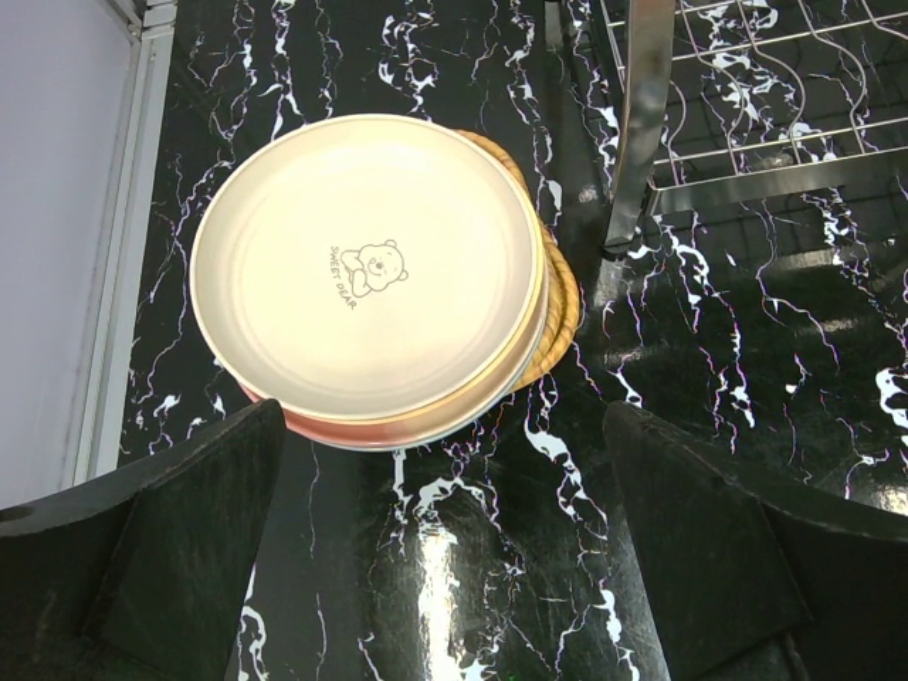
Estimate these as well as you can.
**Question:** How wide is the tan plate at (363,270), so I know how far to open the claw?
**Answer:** 19.6 cm

